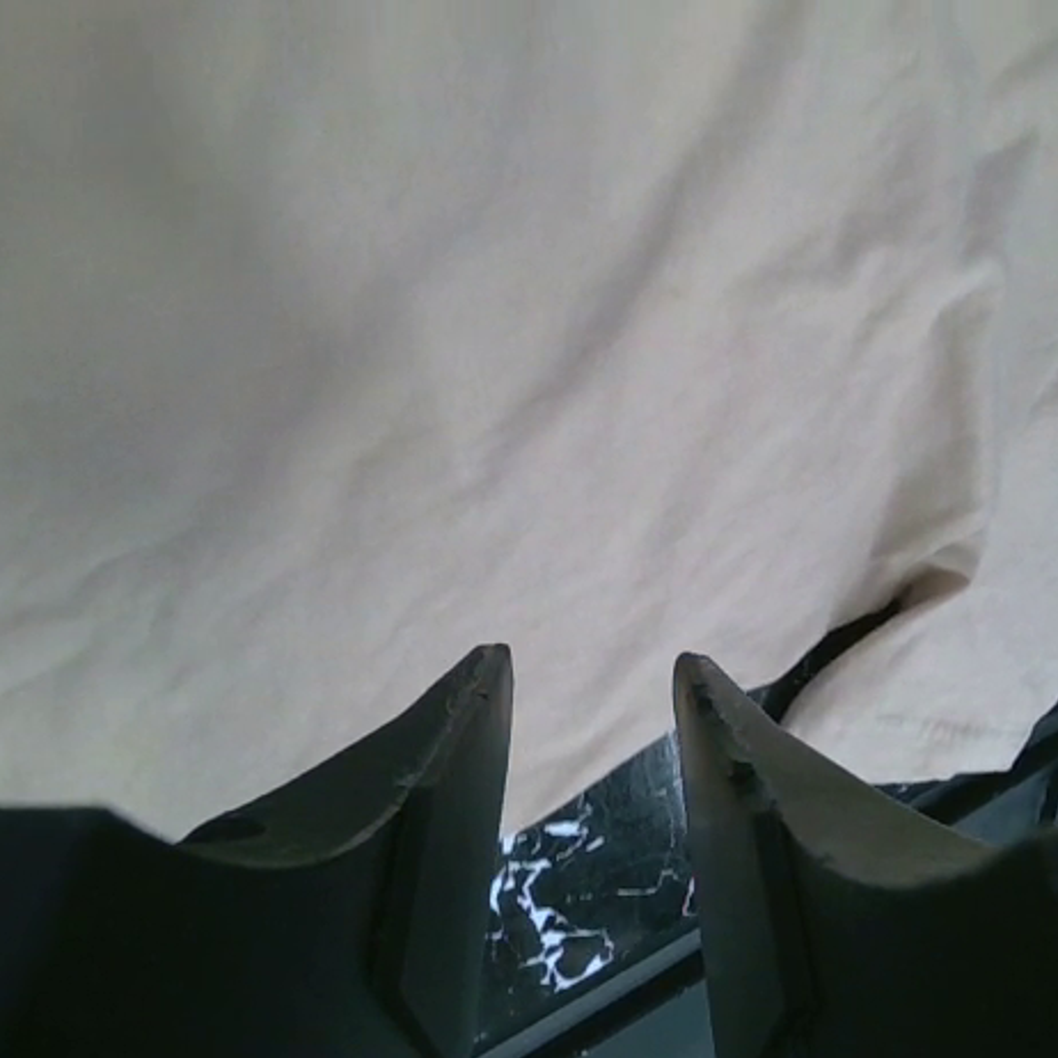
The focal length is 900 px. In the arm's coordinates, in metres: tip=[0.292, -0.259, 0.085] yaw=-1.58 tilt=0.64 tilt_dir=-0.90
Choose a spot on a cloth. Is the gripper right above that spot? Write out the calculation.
Cloth: at (328, 344)
Where the gripper would land: (436, 513)
Offset right in the image ≈ -0.019 m
Offset up in the image ≈ 0.042 m
Image right, in the arm's axes = (cos(yaw), sin(yaw)) = (cos(-1.58), sin(-1.58)) = (-0.009, -1.000)
Image up, in the arm's axes = (-sin(yaw), cos(yaw)) = (1.000, -0.009)
Move = offset right × image right + offset up × image up = -0.019 × (-0.009, -1.000) + 0.042 × (1.000, -0.009) = (0.042, 0.019) m
Target = tip + move = (0.292, -0.259) + (0.042, 0.019) = (0.334, -0.240) m
Distance to move = √(0.042² + 0.019²) = 0.046 m
Lined up (within 0.02 m)? 0.046 ≥ 0.02, so no
